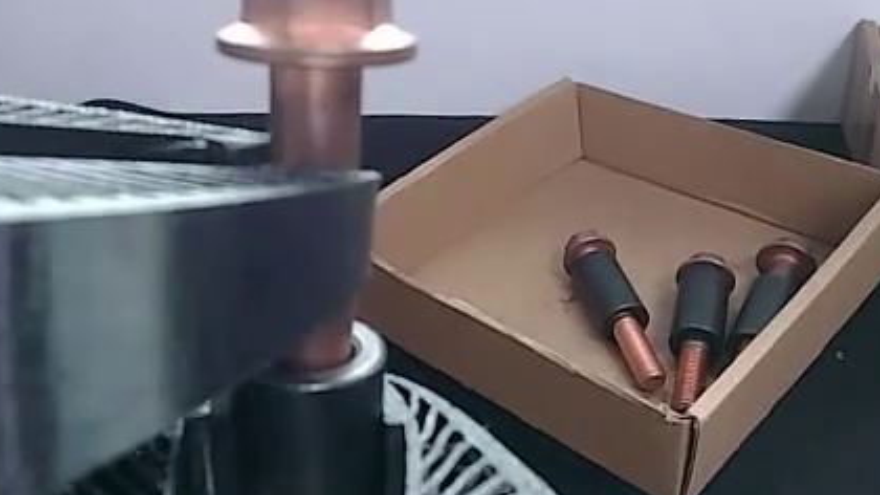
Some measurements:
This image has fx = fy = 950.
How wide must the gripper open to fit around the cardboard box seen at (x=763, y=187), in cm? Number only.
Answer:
16.2
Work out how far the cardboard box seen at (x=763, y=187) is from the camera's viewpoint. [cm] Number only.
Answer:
38.7
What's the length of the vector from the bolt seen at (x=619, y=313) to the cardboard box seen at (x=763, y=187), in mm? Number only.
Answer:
97
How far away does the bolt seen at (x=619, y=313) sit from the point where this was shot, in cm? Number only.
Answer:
34.3
